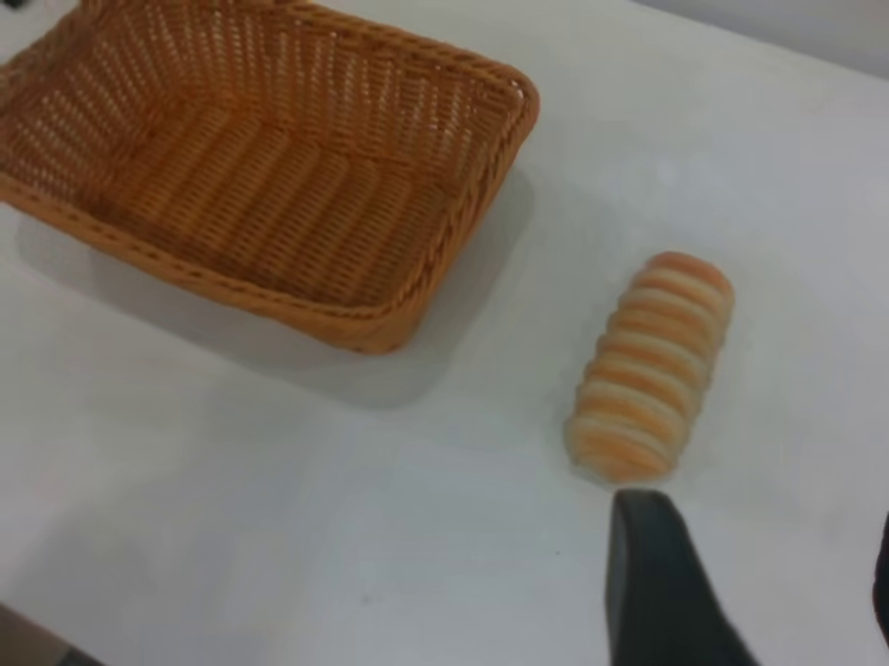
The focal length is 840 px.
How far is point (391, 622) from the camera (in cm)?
43.7
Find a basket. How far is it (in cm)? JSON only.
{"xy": [264, 160], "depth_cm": 58.4}
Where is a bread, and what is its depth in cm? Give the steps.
Location: (652, 368)
Edge pixels: (603, 482), (698, 260)
Apparent size = sqrt((698 - 603)**2 + (482 - 260)**2) = 241 px
Physical size ~ 14.4 cm
Depth = focal length * physical size / apparent size = 840 * 14.4 / 241 = 50.2 cm
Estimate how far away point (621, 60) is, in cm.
63.5
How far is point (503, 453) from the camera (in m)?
0.481
